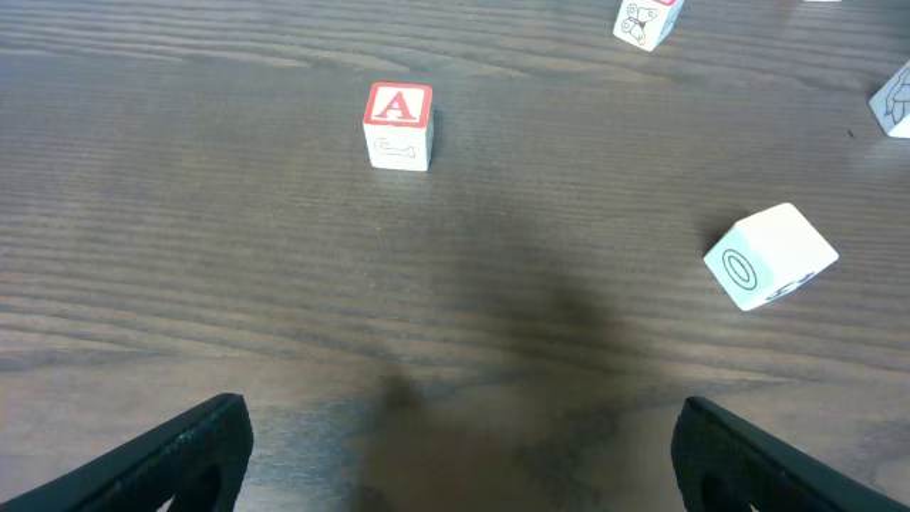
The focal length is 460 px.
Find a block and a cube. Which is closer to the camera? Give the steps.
Block: at (772, 253), depth ≈ 18.2 cm
Cube: at (646, 20), depth ≈ 28.1 cm
Comparison: 18.2 < 28.1
Closer: block
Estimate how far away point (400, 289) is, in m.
0.205
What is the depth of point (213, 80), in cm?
27.2
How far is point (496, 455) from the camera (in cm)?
17.1
